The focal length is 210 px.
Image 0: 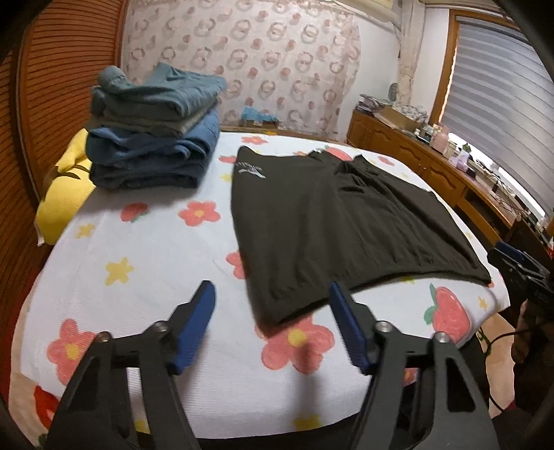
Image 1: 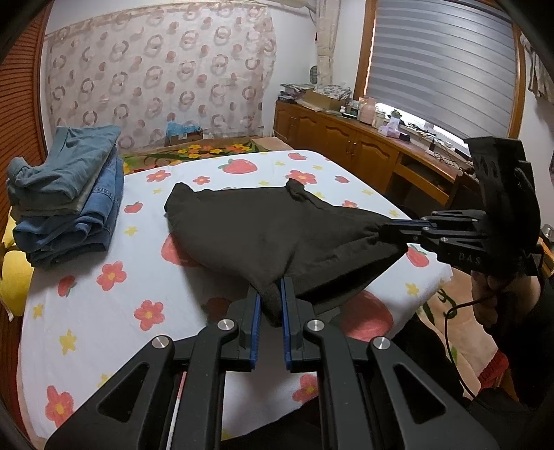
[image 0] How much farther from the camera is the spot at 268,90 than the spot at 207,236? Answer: 58.4 in
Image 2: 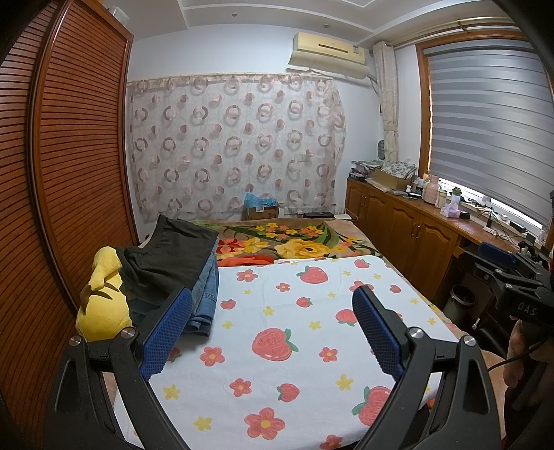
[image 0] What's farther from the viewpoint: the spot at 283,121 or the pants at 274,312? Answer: the spot at 283,121
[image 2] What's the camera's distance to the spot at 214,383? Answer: 10.7 in
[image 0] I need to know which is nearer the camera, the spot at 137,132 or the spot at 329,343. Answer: the spot at 329,343
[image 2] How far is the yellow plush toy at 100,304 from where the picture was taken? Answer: 17.4 in
